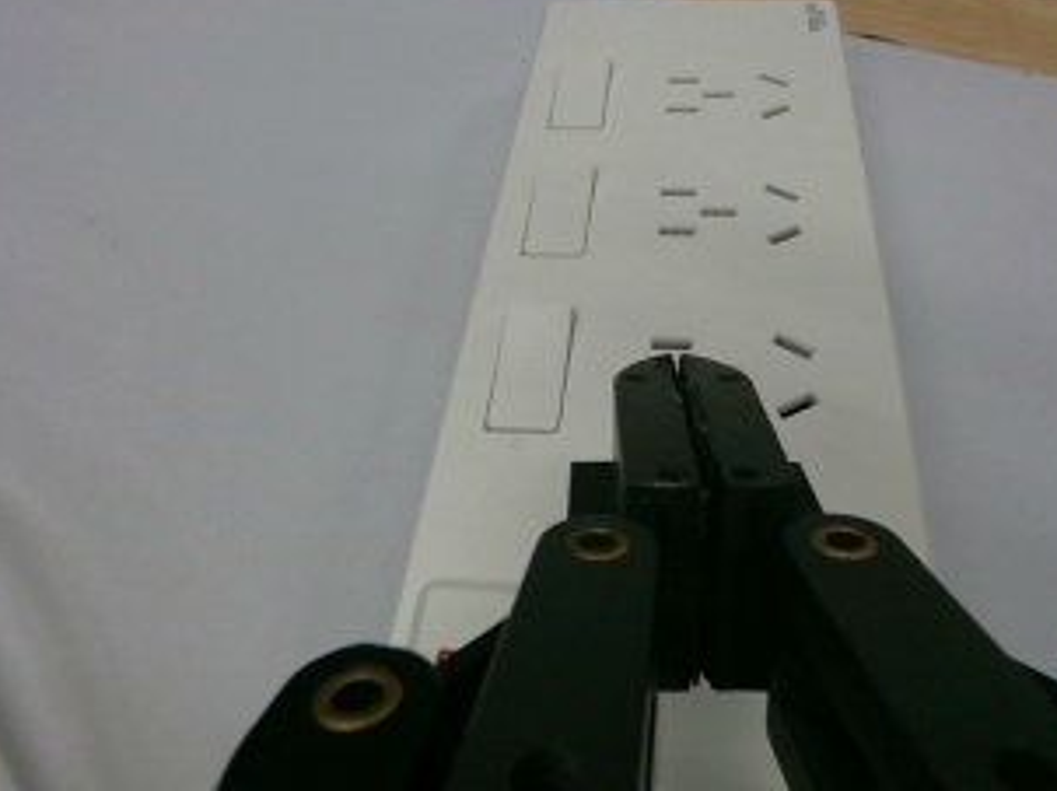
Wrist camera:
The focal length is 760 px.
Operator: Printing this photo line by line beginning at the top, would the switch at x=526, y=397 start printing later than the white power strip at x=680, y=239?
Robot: yes
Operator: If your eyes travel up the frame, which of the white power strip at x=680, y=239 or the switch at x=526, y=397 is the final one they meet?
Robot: the white power strip
